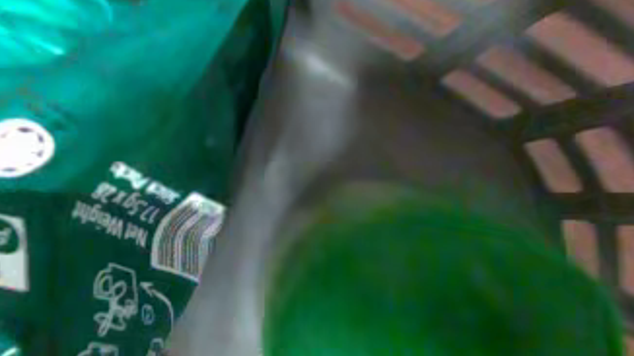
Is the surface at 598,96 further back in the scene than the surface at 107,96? Yes
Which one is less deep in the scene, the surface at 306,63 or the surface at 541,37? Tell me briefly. Looks like the surface at 541,37.
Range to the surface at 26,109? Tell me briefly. Around 11.7 centimetres.
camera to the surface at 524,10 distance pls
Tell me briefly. I'd estimate 13.1 centimetres.
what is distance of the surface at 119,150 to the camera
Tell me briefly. The surface at 119,150 sits about 12.0 centimetres away.
